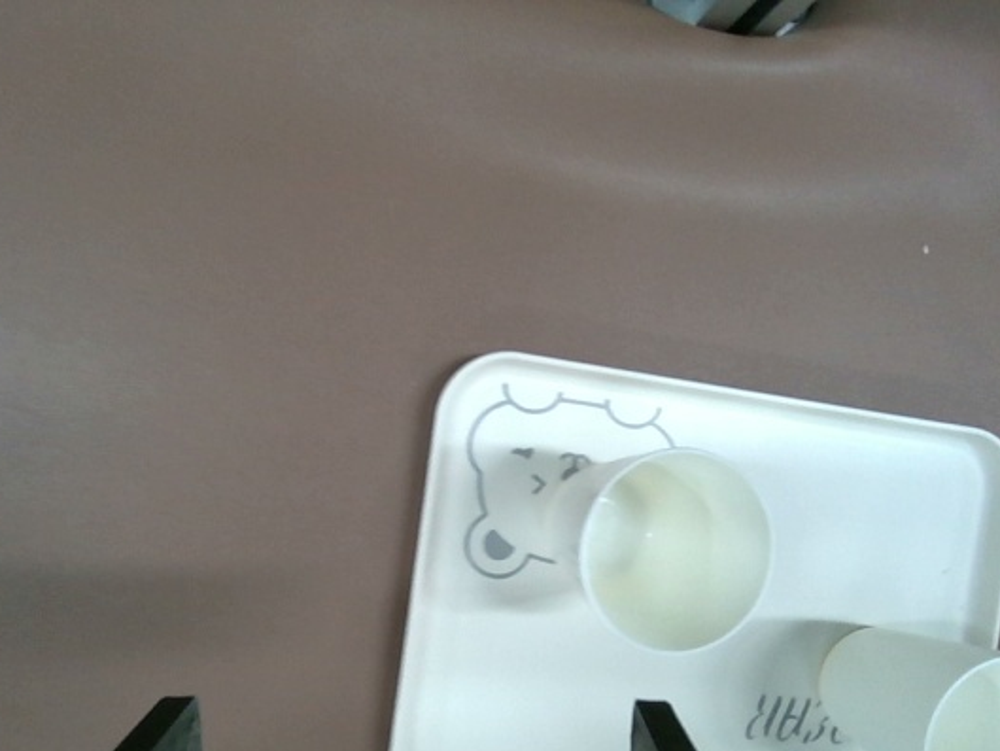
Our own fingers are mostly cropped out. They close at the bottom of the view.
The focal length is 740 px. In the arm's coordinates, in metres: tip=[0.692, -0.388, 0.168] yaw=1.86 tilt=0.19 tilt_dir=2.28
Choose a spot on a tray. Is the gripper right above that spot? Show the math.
Tray: at (895, 509)
Spot straight below the gripper: (374, 595)
Offset right in the image ≈ 0.266 m
Offset up in the image ≈ 0.031 m
Image right, in the arm's axes = (cos(yaw), sin(yaw)) = (cos(1.86), sin(1.86)) = (-0.285, 0.958)
Image up, in the arm's axes = (-sin(yaw), cos(yaw)) = (-0.958, -0.285)
Move = offset right × image right + offset up × image up = 0.266 × (-0.285, 0.958) + 0.031 × (-0.958, -0.285) = (-0.106, 0.246) m
Target = tip + move = (0.692, -0.388) + (-0.106, 0.246) = (0.586, -0.142) m
Distance to move = √((-0.106)² + 0.246²) = 0.268 m
Lined up (within 0.02 m)? 0.268 ≥ 0.02, so no
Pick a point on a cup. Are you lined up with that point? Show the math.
Cup: at (961, 717)
Spot straight below the gripper: (374, 595)
Offset right in the image ≈ 0.259 m
Offset up in the image ≈ -0.059 m
Image right, in the arm's axes = (cos(yaw), sin(yaw)) = (cos(1.86), sin(1.86)) = (-0.285, 0.958)
Image up, in the arm's axes = (-sin(yaw), cos(yaw)) = (-0.958, -0.285)
Move = offset right × image right + offset up × image up = 0.259 × (-0.285, 0.958) + (-0.059) × (-0.958, -0.285) = (-0.017, 0.265) m
Target = tip + move = (0.692, -0.388) + (-0.017, 0.265) = (0.675, -0.123) m
Distance to move = √((-0.017)² + 0.265²) = 0.266 m
Lined up (within 0.02 m)? 0.266 ≥ 0.02, so no
